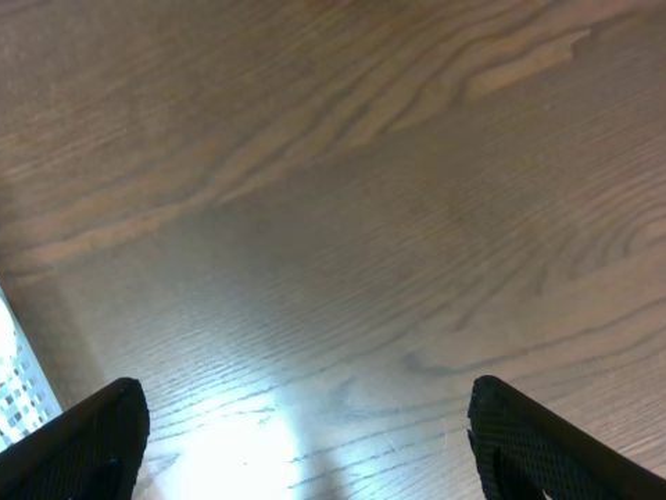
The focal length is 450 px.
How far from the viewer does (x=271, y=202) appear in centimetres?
36.6

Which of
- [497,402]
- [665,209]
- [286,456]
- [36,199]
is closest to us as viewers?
[497,402]

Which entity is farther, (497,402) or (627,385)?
(627,385)

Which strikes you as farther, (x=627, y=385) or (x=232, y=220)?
(x=627, y=385)

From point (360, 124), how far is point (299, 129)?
50 millimetres

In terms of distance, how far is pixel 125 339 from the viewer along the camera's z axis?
359 mm

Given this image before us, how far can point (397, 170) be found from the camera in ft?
1.24

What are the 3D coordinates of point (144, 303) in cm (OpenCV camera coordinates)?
(-15.4, 4.4, 35.9)

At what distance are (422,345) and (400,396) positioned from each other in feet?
0.16

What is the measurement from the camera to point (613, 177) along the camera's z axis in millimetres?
406

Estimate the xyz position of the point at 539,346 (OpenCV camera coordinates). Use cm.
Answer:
(18.1, 8.5, 41.1)

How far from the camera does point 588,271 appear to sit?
1.347 ft

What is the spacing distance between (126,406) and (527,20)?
1.387 feet

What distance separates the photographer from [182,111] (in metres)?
0.35

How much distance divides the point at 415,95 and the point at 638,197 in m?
0.22

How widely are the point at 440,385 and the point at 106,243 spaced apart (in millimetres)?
307

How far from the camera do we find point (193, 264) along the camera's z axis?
0.36 metres

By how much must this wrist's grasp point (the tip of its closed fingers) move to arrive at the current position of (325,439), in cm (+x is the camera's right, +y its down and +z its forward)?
(0.0, 13.0, 29.6)

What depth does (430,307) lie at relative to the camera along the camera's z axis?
394mm

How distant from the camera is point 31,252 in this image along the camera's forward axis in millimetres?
342

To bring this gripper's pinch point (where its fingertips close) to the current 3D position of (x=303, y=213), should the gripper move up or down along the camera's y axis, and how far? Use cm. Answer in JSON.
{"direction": "up", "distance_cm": 6.5}

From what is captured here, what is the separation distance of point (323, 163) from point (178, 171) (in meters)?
0.12

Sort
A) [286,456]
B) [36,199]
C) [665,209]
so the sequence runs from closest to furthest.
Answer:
[36,199], [286,456], [665,209]

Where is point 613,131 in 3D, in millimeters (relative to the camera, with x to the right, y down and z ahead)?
(241, -102, 402)

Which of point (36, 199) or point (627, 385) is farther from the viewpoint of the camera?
point (627, 385)

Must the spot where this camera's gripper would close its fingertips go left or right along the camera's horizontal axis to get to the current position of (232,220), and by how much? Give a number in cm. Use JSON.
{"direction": "left", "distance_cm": 7.5}

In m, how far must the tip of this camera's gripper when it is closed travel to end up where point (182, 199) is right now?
0.29
